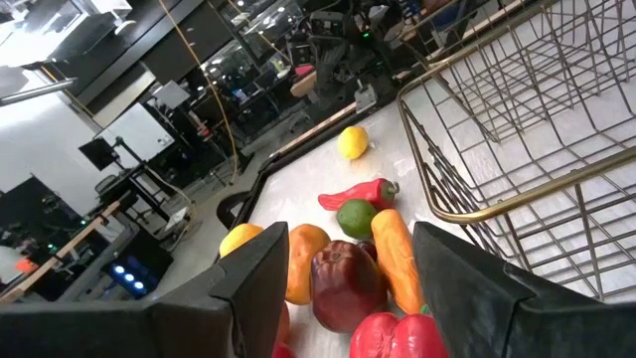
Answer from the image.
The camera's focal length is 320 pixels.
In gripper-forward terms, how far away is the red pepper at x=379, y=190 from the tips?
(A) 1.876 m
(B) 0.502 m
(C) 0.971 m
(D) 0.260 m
D
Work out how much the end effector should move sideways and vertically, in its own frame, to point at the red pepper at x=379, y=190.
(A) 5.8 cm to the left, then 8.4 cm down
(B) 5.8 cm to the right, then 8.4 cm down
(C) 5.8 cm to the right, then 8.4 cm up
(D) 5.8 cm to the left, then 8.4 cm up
B
